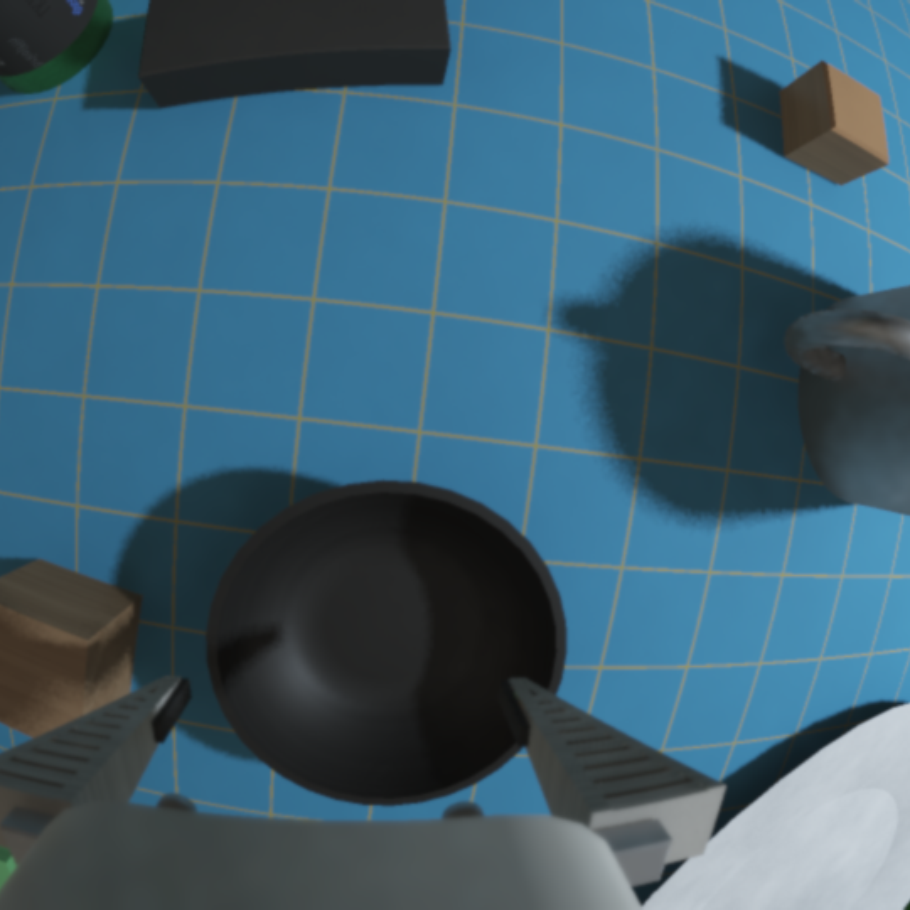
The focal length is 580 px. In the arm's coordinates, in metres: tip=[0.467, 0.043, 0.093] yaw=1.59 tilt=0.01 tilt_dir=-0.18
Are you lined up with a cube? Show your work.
Cube: pixel (49, 646)
Where the gripper would land: (350, 613)
Error right in the picture ≈ -0.080 m
Error up in the picture ≈ 0.000 m
Picture right, in the arm's axes = (cos(yaw), sin(yaw)) = (cos(1.59), sin(1.59)) = (-0.019, 1.000)
Picture up, in the arm's axes = (-sin(yaw), cos(yaw)) = (-1.000, -0.019)
Move = error right × picture right + error up × picture up = -0.080 × (-0.019, 1.000) + 0.000 × (-1.000, -0.019) = (0.002, -0.080) m
New position = tip + move = (0.467, 0.043) + (0.002, -0.080) = (0.469, -0.037) m
Distance to move = √(0.002² + (-0.080)²) = 0.080 m
Lined up (within 0.02 m)? 0.080 ≥ 0.02, so no
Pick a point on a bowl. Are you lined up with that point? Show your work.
Bowl: pixel (383, 641)
Where the gripper would land: (350, 613)
Error right in the picture ≈ 0.010 m
Error up in the picture ≈ -0.009 m
Picture right, in the arm's axes = (cos(yaw), sin(yaw)) = (cos(1.59), sin(1.59)) = (-0.019, 1.000)
Picture up, in the arm's axes = (-sin(yaw), cos(yaw)) = (-1.000, -0.019)
Move = error right × picture right + error up × picture up = 0.010 × (-0.019, 1.000) + (-0.009) × (-1.000, -0.019) = (0.009, 0.010) m
New position = tip + move = (0.467, 0.043) + (0.009, 0.010) = (0.476, 0.053) m
Distance to move = √(0.009² + 0.010²) = 0.013 m
Lined up (within 0.02 m)? 0.013 < 0.02, so yes
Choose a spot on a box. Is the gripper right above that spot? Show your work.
Box: pixel (289, 46)
Where the gripper would land: (350, 613)
Error right in the picture ≈ -0.017 m
Error up in the picture ≈ 0.167 m
Picture right, in the arm's axes = (cos(yaw), sin(yaw)) = (cos(1.59), sin(1.59)) = (-0.019, 1.000)
Picture up, in the arm's axes = (-sin(yaw), cos(yaw)) = (-1.000, -0.019)
Move = error right × picture right + error up × picture up = -0.017 × (-0.019, 1.000) + 0.167 × (-1.000, -0.019) = (-0.167, -0.020) m
New position = tip + move = (0.467, 0.043) + (-0.167, -0.020) = (0.300, 0.023) m
Distance to move = √((-0.167)² + (-0.020)²) = 0.168 m
Lined up (within 0.02 m)? 0.168 ≥ 0.02, so no
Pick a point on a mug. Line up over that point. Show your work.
Mug: pixel (899, 406)
Where the gripper would land: (350, 613)
Error right in the picture ≈ 0.159 m
Error up in the picture ≈ 0.064 m
Picture right, in the arm's axes = (cos(yaw), sin(yaw)) = (cos(1.59), sin(1.59)) = (-0.019, 1.000)
Picture up, in the arm's axes = (-sin(yaw), cos(yaw)) = (-1.000, -0.019)
Move = error right × picture right + error up × picture up = 0.159 × (-0.019, 1.000) + 0.064 × (-1.000, -0.019) = (-0.067, 0.158) m
New position = tip + move = (0.467, 0.043) + (-0.067, 0.158) = (0.400, 0.201) m
Distance to move = √((-0.067)² + 0.158²) = 0.172 m
Lined up already (within 0.02 m)? 0.172 ≥ 0.02, so no
